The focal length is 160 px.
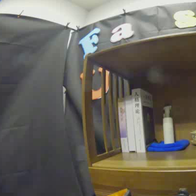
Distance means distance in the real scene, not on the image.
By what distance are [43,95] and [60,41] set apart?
2.117 ft

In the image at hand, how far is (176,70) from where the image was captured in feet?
2.10

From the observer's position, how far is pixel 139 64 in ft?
2.01

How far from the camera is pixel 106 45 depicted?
4.273 ft

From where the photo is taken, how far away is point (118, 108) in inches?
26.28

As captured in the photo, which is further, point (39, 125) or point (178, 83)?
point (39, 125)

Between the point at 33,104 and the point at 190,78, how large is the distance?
111.9 centimetres

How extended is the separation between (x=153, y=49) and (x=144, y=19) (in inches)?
35.57

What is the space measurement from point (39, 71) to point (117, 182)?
1.24 meters

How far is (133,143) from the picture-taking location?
592 millimetres

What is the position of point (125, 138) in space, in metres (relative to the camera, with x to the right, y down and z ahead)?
(0.109, 0.187, 0.621)

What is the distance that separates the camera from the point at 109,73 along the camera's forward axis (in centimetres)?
67.3

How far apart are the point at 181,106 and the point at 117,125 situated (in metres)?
0.32

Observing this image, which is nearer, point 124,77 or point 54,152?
point 124,77

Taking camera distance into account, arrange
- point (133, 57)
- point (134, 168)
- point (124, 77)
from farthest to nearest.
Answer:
1. point (124, 77)
2. point (133, 57)
3. point (134, 168)

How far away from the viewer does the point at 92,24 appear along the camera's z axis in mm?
1517

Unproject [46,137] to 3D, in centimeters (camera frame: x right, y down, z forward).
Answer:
(-43.9, 32.3, 122.0)

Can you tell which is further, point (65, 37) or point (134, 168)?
point (65, 37)

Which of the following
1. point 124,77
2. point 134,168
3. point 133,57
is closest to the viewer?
point 134,168

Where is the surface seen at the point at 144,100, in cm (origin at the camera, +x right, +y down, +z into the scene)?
(20.0, 1.1, 66.2)

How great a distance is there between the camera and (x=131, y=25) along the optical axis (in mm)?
1205

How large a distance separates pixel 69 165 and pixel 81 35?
1.40m

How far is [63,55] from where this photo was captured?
1.51 metres
